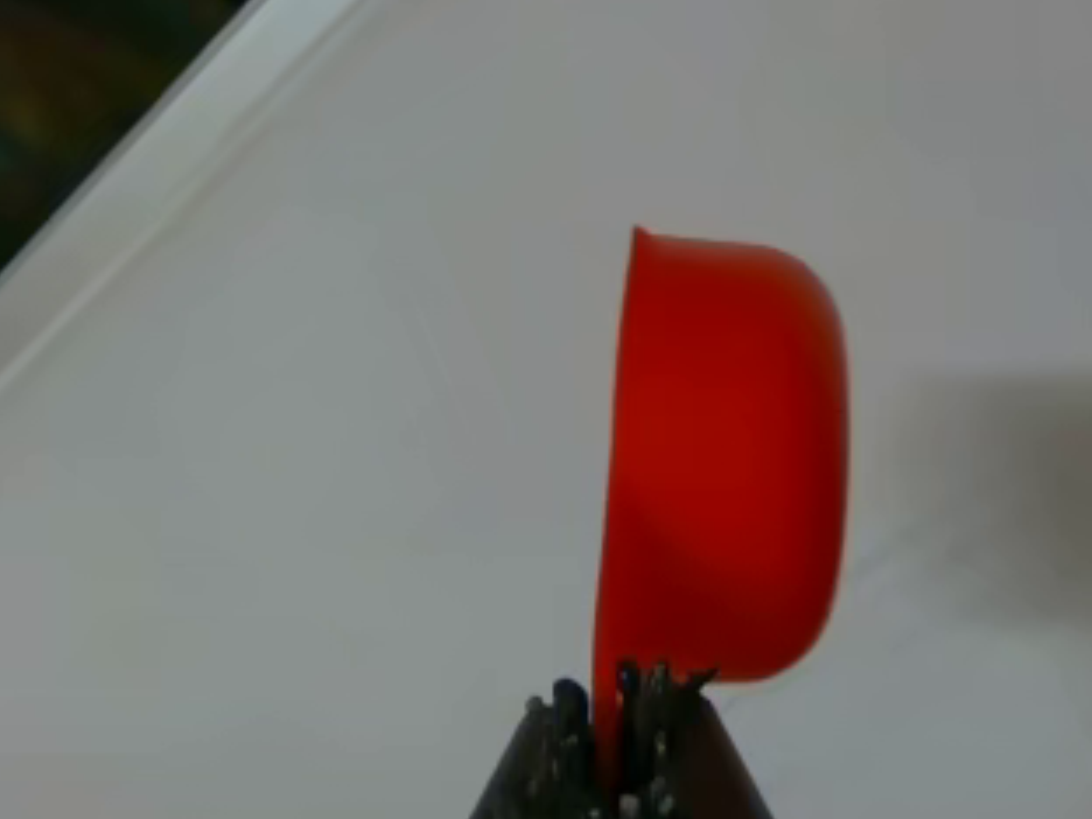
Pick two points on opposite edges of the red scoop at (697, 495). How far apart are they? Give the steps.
Actual size: about 2.2 cm
Edges: (610, 488), (840, 508)
Apparent size = sqrt((840 - 610)^2 + (508 - 488)^2) = 231 px
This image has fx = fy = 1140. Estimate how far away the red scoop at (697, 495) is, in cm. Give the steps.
Distance = focal length * actual size / apparent size = 1140 * 2.2 / 231 = 10.9 cm
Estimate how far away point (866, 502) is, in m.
0.312
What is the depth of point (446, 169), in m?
0.288
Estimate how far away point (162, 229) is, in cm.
30.3
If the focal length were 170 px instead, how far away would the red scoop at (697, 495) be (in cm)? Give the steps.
Distance = focal length * actual size / apparent size = 170 * 2.2 / 231 = 1.6 cm
